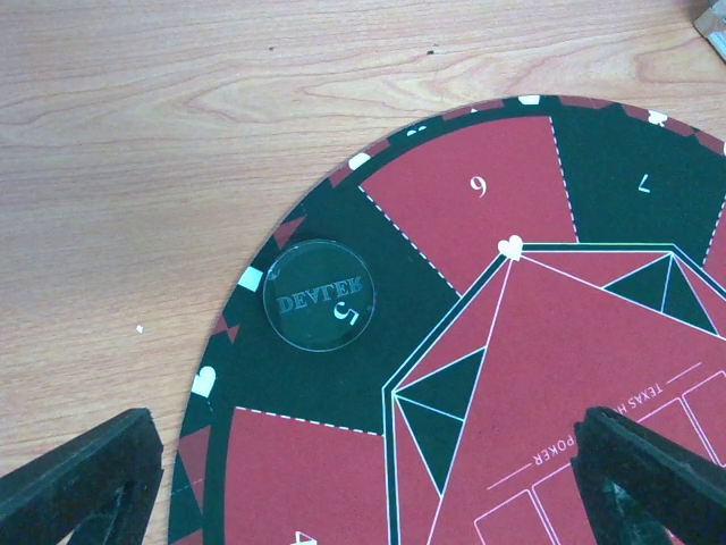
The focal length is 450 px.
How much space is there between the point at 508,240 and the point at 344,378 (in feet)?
0.423

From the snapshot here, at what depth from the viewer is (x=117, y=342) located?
8.89 inches

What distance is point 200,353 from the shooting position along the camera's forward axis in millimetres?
230

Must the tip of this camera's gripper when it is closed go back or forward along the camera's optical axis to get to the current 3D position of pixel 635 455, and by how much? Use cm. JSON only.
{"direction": "back", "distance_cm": 2.2}

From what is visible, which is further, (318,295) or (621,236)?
(621,236)

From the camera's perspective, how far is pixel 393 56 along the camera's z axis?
28.9 centimetres

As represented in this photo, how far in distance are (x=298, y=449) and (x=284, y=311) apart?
0.070m

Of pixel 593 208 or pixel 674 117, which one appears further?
pixel 674 117

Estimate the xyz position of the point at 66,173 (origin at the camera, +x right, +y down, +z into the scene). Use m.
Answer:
(-0.161, -0.055, 0.241)

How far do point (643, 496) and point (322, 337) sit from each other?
177 millimetres

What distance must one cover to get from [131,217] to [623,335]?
0.963ft

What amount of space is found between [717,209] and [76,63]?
1.370 feet

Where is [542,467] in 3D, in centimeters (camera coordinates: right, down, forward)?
(10.0, 10.6, 24.1)

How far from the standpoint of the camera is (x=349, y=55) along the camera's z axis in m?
0.284

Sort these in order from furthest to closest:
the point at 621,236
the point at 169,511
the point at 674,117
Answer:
the point at 674,117 > the point at 621,236 > the point at 169,511

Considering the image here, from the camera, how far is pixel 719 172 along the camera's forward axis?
12.02 inches

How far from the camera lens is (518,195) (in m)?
0.277

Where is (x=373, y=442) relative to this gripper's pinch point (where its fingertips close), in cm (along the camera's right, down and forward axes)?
(0.6, 5.3, 13.5)

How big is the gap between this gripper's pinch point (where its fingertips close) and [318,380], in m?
0.142

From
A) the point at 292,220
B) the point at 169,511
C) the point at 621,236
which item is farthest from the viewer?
the point at 621,236

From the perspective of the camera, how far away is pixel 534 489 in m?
0.237

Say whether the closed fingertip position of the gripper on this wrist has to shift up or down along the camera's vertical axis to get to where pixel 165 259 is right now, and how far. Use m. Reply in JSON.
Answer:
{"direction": "up", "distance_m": 0.043}

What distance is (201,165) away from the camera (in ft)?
0.831

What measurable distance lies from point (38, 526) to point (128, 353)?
0.179 meters

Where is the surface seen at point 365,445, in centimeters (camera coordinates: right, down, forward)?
(0.3, 8.9, 22.9)

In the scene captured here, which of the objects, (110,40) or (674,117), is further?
(674,117)

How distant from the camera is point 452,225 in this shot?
26.5 cm
